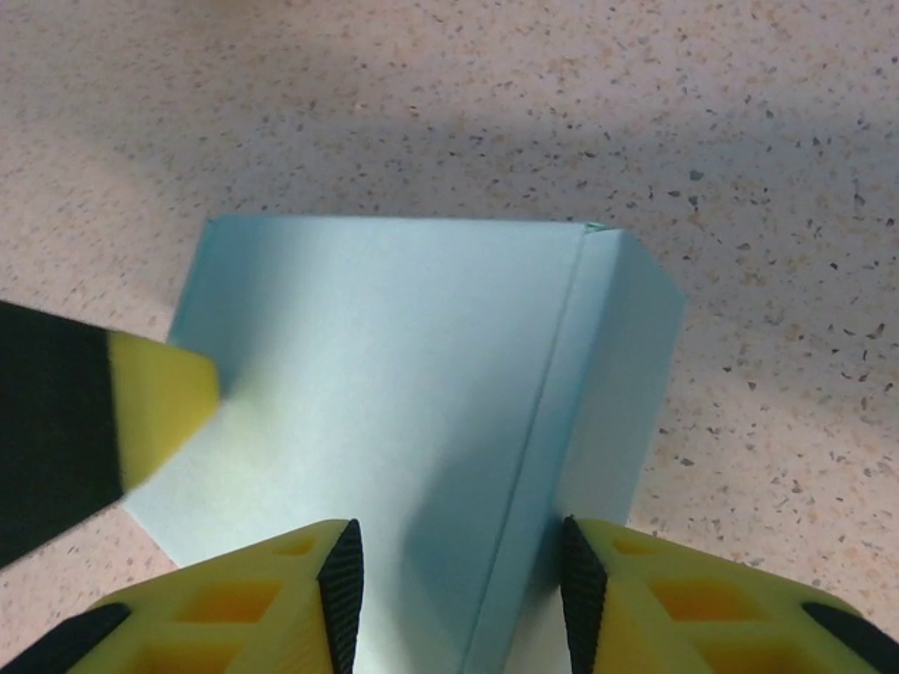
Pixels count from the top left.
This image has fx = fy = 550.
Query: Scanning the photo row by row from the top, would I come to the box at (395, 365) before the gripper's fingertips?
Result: yes
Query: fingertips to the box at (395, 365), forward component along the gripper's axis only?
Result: 3.4 cm
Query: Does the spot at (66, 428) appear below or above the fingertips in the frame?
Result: above
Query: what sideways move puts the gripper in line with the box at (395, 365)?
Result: 1.3 cm to the left
